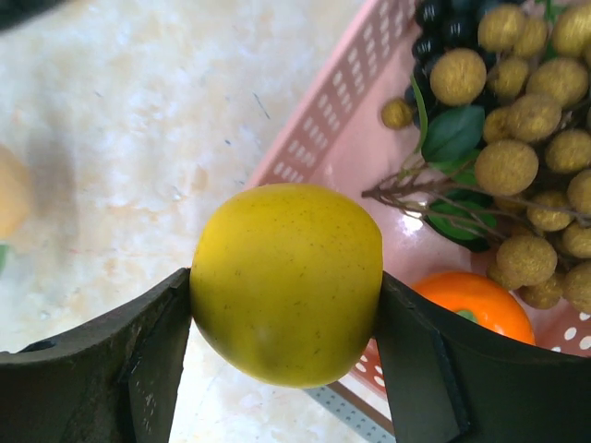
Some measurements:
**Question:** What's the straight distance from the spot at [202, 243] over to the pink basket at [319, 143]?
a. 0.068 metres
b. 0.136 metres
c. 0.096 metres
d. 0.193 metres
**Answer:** b

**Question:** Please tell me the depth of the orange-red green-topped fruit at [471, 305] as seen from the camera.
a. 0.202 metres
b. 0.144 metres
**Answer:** a

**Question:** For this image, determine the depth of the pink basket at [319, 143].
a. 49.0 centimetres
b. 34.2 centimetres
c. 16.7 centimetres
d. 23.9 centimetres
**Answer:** d

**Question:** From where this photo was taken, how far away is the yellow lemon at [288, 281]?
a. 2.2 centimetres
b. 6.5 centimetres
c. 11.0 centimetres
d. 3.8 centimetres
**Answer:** c

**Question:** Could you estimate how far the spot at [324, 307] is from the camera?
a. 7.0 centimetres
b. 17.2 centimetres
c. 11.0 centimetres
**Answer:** c

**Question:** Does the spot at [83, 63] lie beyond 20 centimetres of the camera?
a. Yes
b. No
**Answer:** a

